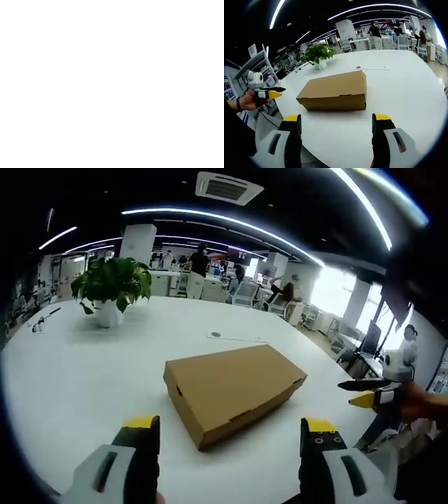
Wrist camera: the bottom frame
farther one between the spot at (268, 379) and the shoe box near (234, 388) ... spot at (268, 379)
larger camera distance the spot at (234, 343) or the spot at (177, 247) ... spot at (177, 247)
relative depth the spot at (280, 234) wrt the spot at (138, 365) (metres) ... 2.72
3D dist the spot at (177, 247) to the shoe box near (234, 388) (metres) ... 6.55
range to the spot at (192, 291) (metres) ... 2.59
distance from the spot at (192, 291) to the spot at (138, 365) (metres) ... 2.57
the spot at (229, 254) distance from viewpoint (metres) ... 2.65
